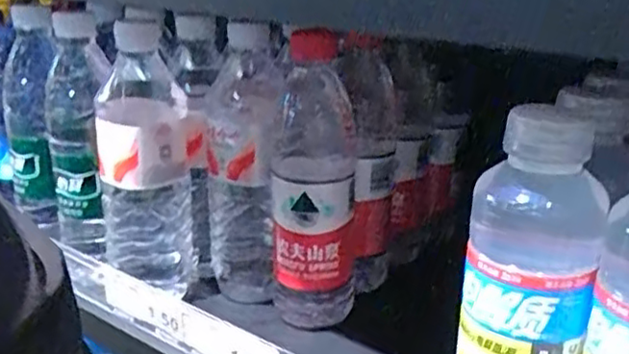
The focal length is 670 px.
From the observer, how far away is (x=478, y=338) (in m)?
0.343

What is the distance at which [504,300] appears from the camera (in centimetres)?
32.4

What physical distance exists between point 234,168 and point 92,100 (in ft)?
0.402

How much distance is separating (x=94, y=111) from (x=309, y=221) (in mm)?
191

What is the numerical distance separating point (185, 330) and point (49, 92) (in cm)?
22.9

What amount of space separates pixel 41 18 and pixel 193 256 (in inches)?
9.50

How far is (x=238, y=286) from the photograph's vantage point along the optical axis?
22.37 inches

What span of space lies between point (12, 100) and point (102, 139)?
120mm

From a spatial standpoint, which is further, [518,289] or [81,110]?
[81,110]

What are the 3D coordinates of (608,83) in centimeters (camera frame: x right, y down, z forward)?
(15.1, -4.8, 34.6)

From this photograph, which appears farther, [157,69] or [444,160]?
[444,160]

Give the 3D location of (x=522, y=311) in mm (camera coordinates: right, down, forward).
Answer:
(100, 65, 323)

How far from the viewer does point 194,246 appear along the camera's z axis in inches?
22.67

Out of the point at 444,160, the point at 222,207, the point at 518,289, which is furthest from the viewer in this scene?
the point at 444,160

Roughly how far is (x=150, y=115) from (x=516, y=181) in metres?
0.299

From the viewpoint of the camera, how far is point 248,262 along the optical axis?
1.824 feet

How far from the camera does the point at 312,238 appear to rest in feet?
1.633

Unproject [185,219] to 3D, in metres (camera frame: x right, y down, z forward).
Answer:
(-0.108, 0.036, 0.563)

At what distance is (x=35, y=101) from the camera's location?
0.564 m

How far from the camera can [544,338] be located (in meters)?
0.327

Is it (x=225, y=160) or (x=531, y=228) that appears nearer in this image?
(x=531, y=228)

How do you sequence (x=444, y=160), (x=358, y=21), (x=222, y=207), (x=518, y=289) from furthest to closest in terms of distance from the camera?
(x=444, y=160)
(x=222, y=207)
(x=358, y=21)
(x=518, y=289)

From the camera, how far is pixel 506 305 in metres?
0.325
